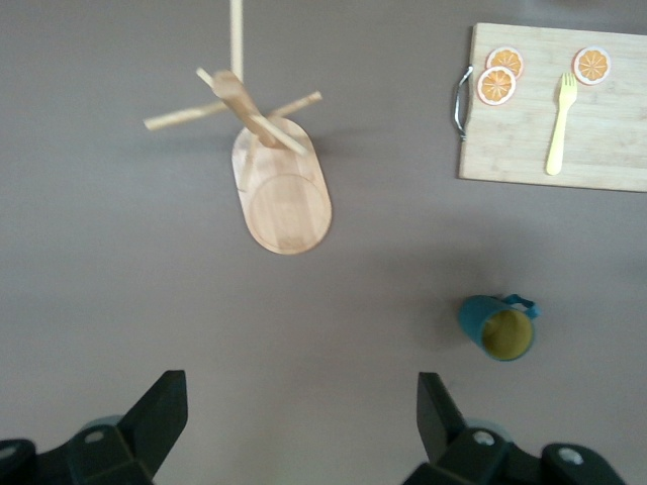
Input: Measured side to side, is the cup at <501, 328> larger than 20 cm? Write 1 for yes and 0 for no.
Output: 0
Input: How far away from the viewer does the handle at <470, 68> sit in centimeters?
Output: 60.8 cm or so.
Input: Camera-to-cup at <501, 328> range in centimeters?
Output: 60.9 cm or so.
